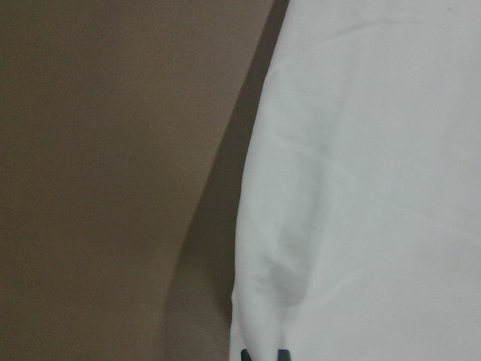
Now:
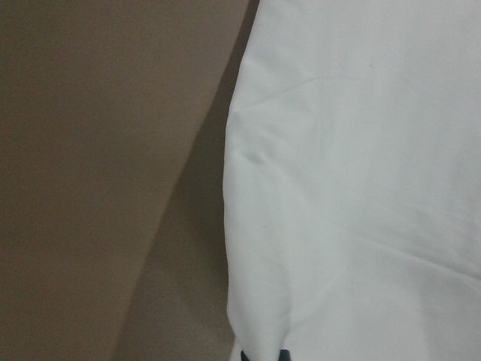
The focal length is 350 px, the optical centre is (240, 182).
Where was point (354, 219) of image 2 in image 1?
[423, 199]
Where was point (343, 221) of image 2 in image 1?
[410, 201]
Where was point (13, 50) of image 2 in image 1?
out of view
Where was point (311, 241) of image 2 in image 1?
[369, 224]
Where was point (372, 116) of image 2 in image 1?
[447, 71]
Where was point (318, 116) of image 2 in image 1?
[380, 68]
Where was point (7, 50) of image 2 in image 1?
out of view
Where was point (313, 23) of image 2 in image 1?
out of view
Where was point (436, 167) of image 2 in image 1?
out of view
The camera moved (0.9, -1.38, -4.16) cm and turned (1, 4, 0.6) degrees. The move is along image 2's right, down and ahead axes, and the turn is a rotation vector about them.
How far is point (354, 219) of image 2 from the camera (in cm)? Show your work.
Same point in image 1: (423, 199)
Lens distortion: small
Without the rotation = (423, 199) rotated by (-1, -4, -0.6) degrees = (393, 203)
Shift in x = 393 − 354 = 39 px
Pixels from centre = 393 − 240 = 153 px
Depth = (focal length × move right − pixels from centre × move ahead) / shift = (350 × 0.9 − 153 × (-4.16)) / 39 = (315 − (-636.48)) / 39 = 951.48 / 39 = 24.4 cm
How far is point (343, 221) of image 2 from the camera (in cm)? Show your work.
Same point in image 1: (410, 201)
Lens distortion: small
Without the rotation = (410, 201) rotated by (-1, -4, -0.6) degrees = (381, 205)
Shift in x = 381 − 343 = 38 px
Pixels from centre = 381 − 240 = 141 px
Depth = (focal length × move right − pixels from centre × move ahead) / shift = (350 × 0.9 − 141 × (-4.16)) / 38 = (315 − (-586.56)) / 38 = 901.56 / 38 = 23.7 cm
